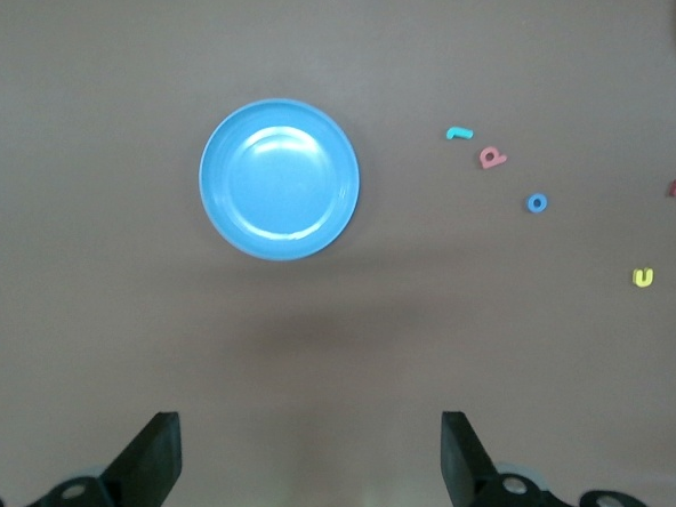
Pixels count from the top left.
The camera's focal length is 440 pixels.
Operator: is the camera less than 100 cm away from the point at <528, 104>
Reply YES or NO.
Robot: YES.
Operator: How far into the scene is the point at <621, 29>, counting from the camera (centimeters)?
Robot: 54.5 cm.
Operator: I'd like the distance from the camera to the point at <218, 324>. Use centimeters.
Robot: 61.1 cm.
Operator: Tell me the distance from the viewpoint to the point at <512, 463>. Use centimeters.
Robot: 66.7 cm.
Operator: What depth would a depth sensor at the camera report for the point at <298, 380> (centimeters)?
Robot: 63.1 cm.
Operator: Any idea how far the point at <218, 324> is from the point at <49, 275> (centimeters)?
Robot: 23.4 cm.
Operator: Work out how far the point at <255, 386> is from the camera's viewpoint. Use centimeters.
Robot: 63.1 cm.
